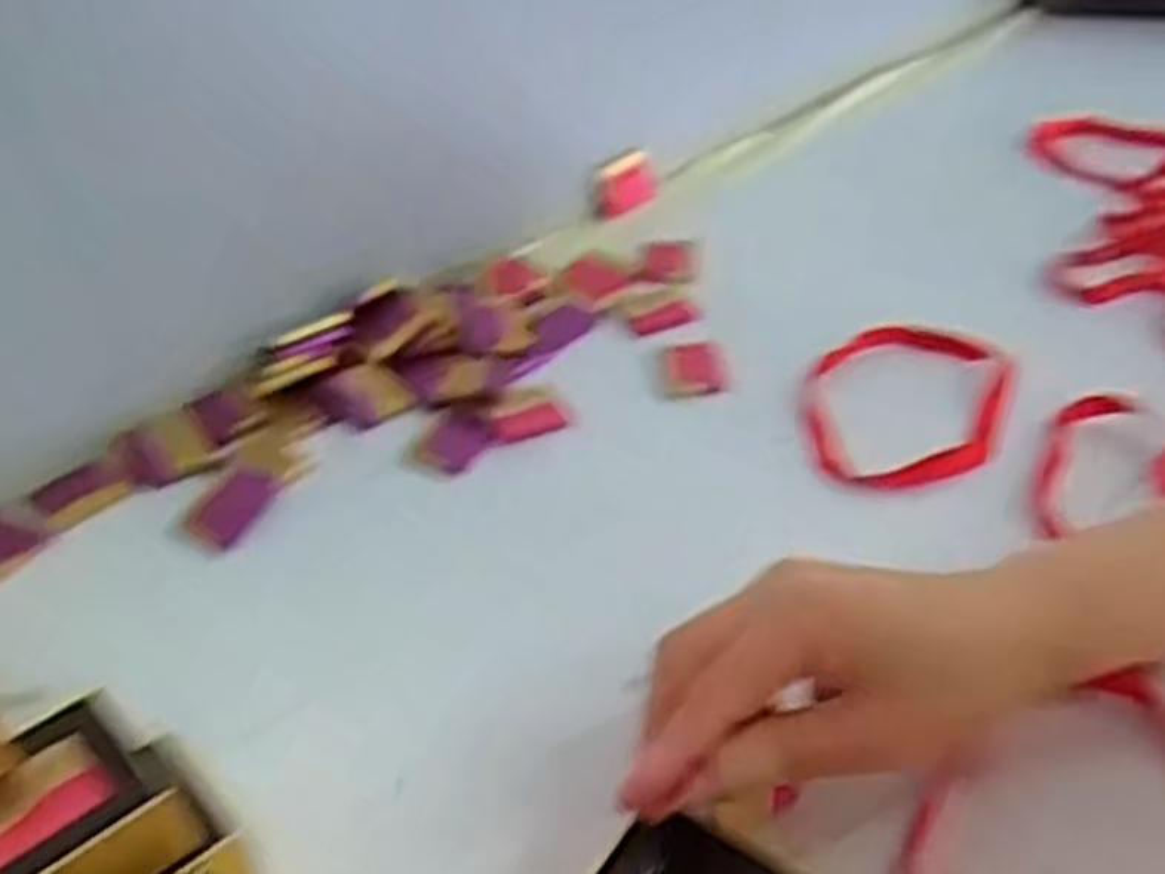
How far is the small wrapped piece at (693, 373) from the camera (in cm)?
56.5
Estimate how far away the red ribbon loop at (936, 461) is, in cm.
52.4
